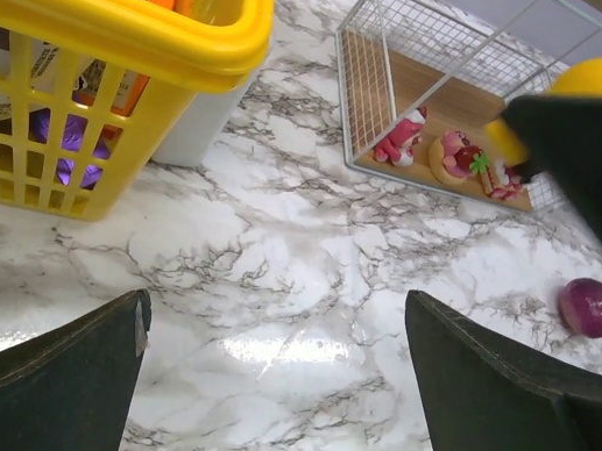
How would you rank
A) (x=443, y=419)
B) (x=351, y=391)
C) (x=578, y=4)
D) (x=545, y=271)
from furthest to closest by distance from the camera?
1. (x=545, y=271)
2. (x=351, y=391)
3. (x=578, y=4)
4. (x=443, y=419)

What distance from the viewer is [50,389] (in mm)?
89

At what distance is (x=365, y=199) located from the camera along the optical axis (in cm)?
49.3

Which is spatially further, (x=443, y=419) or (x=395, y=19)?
(x=395, y=19)

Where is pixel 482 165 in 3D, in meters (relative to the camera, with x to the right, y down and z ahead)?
(0.204, -0.067, 0.515)

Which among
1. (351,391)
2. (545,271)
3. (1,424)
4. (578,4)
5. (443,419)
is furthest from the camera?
(545,271)

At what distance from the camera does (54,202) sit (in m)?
0.314

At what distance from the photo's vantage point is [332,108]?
1.713ft

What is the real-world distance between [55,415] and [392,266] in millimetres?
411

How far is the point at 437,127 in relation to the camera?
1.913ft

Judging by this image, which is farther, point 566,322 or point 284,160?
point 566,322

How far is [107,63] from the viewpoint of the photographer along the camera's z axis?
171 mm

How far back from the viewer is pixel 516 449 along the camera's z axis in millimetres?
74

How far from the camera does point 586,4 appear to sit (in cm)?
33.6

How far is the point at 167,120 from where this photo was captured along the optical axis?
0.211 m

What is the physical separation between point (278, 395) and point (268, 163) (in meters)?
0.217

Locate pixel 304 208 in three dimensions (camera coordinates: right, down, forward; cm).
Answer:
(0.3, -1.6, 44.9)

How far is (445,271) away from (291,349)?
218 millimetres

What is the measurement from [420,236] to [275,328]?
0.215 m

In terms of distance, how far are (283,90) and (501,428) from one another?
0.458 metres

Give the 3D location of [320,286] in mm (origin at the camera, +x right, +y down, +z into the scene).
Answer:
(18, 57, 423)

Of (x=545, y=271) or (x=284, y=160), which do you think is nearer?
(x=284, y=160)

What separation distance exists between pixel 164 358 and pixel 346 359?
162mm
